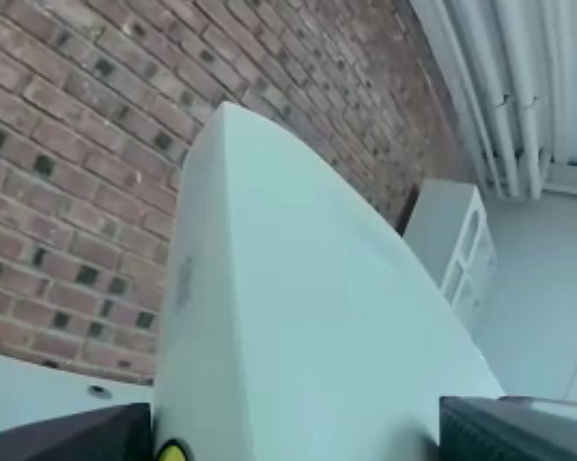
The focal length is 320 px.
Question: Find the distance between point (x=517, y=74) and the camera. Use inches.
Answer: Close to 51.9 in.

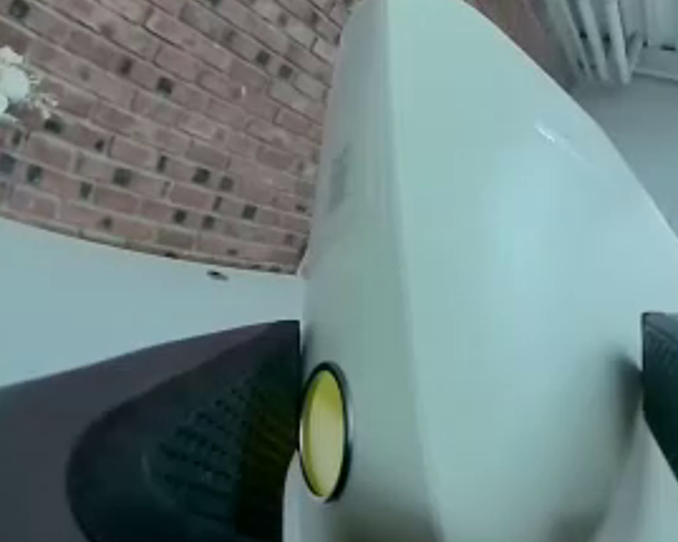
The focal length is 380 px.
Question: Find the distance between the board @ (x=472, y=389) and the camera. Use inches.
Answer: Close to 3.4 in.

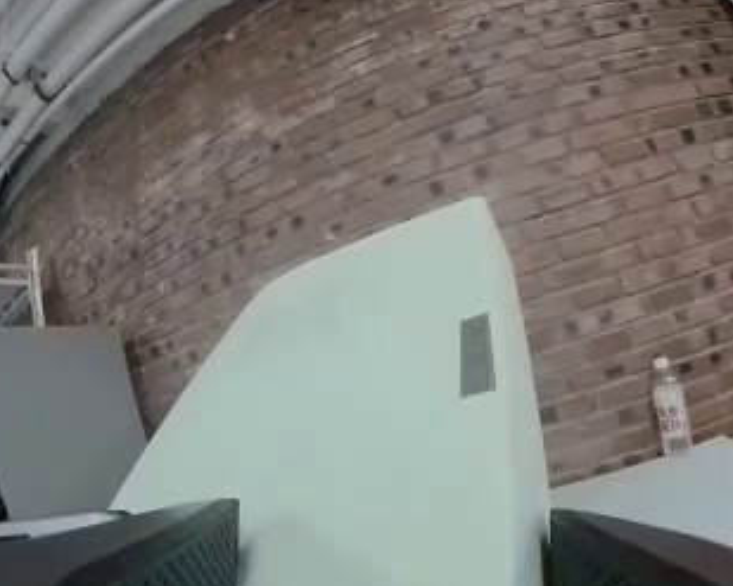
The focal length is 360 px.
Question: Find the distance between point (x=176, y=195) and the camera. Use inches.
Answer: Close to 44.0 in.

